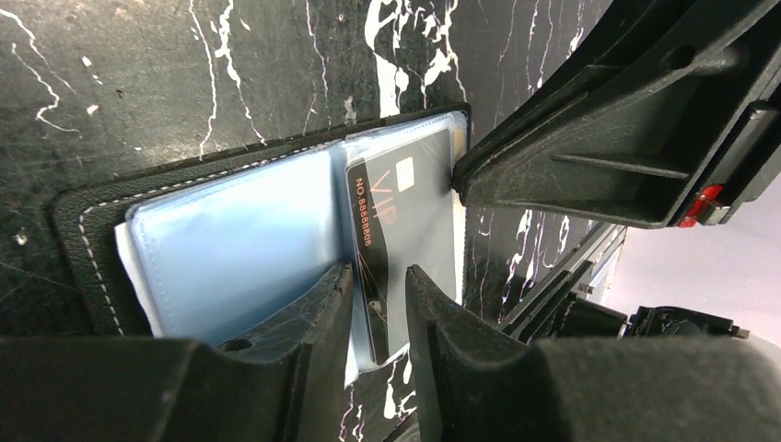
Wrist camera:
The black card holder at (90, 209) is located 9 cm from the end effector's fingertips.
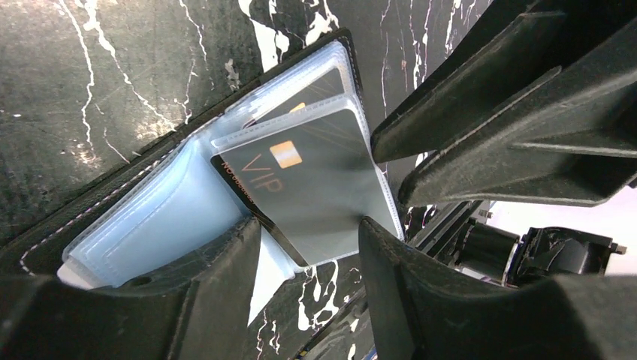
The thin credit card at (301, 175) is located 3 cm from the end effector's fingertips.
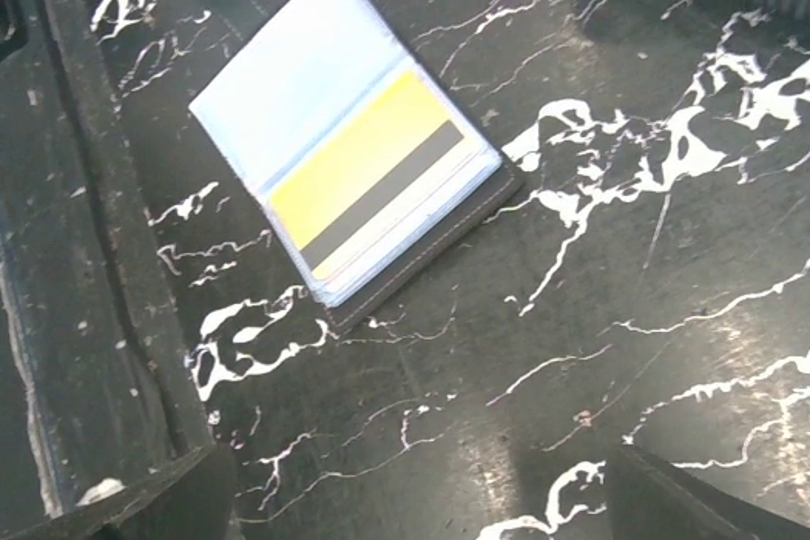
The card holder at (374, 173) is located 17 cm from the end effector's fingertips.
